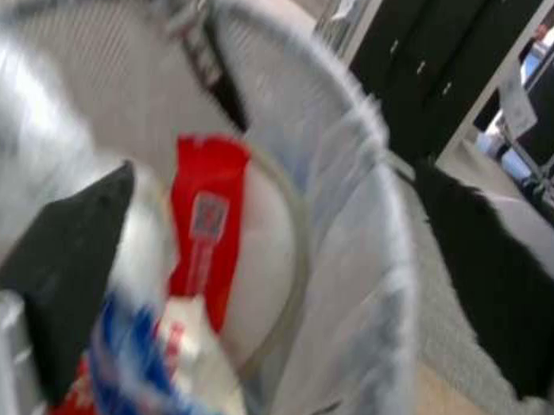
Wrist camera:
What's the distance to point column 89, row 67 from the camera position (cm)? approximately 20.3 cm
Determine the distance from point column 262, row 143 to point column 153, row 0. Use cm. approximately 8.4 cm
Point column 224, row 46 is how far from the camera (cm)? approximately 21.1 cm
I'd like the distance from the camera to point column 262, row 143. Use cm. approximately 22.5 cm
Point column 112, row 72 — depth (cm)? approximately 20.9 cm
Depth reading at point column 203, row 69 (cm)? approximately 21.1 cm
Next: point column 153, row 0 or point column 285, row 53, which is closer to the camera? point column 153, row 0
